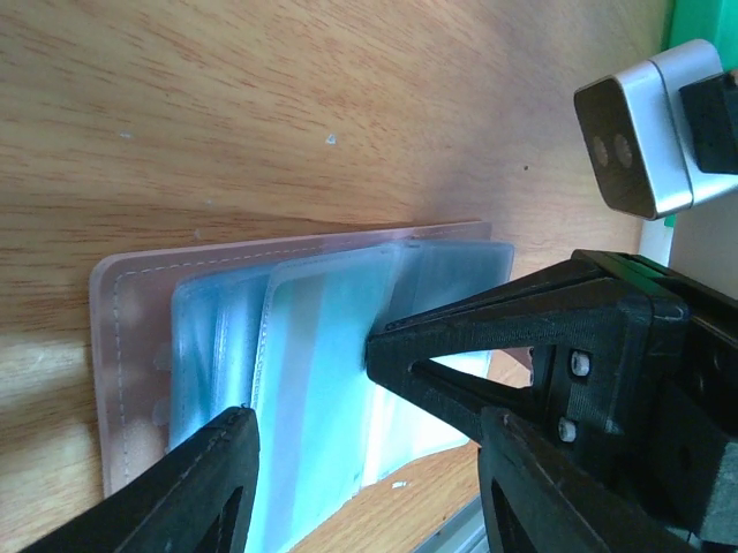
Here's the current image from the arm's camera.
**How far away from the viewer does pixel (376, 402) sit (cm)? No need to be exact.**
about 16 centimeters

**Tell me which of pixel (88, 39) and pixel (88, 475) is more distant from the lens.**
pixel (88, 475)

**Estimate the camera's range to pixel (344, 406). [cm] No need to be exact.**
about 14 centimeters

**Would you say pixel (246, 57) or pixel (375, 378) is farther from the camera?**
pixel (375, 378)

